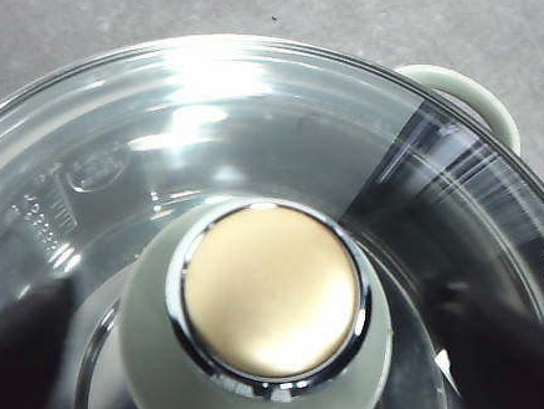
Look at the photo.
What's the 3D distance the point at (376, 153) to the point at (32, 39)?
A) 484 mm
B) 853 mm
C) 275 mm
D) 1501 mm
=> C)
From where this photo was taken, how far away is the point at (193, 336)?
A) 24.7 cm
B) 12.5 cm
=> B)
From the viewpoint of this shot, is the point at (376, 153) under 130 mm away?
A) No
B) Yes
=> A)
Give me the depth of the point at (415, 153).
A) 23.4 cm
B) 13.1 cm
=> A)
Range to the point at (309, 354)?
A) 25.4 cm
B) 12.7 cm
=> B)
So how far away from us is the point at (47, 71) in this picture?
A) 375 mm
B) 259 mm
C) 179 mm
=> A)
